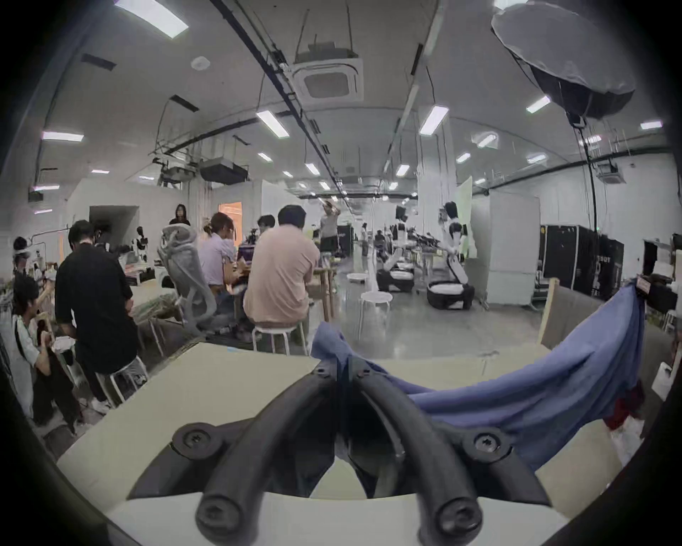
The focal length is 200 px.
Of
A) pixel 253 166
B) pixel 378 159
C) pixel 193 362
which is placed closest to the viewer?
pixel 193 362

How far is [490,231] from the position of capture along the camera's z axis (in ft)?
8.08

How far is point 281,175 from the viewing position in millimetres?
6997

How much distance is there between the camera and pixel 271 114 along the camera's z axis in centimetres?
287.3

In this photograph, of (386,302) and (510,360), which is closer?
(510,360)

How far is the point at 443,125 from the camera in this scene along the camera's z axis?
14.695 ft

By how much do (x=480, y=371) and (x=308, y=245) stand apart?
1200mm

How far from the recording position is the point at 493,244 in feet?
7.92

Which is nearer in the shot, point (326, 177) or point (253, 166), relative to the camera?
point (253, 166)

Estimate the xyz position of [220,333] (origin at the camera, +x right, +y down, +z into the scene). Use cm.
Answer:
(-107.6, 52.7, 153.7)

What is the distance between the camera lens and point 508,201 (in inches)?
86.98

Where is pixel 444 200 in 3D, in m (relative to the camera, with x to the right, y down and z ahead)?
(2.874, -2.059, 4.977)

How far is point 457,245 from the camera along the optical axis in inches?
97.76

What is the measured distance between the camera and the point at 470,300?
2.51 metres

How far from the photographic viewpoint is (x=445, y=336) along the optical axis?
197.8 centimetres

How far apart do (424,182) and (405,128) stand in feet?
6.56

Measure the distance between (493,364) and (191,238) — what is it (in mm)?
1848

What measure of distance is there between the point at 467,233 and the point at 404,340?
178.9cm

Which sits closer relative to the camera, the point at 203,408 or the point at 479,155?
the point at 203,408

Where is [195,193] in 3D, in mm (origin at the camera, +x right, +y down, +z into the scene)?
(-5039, -2786, 5465)

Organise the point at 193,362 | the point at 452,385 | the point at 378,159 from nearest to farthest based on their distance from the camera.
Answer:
the point at 452,385 → the point at 193,362 → the point at 378,159

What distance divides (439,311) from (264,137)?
270.08 inches

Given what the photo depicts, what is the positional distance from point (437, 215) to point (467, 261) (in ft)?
7.71
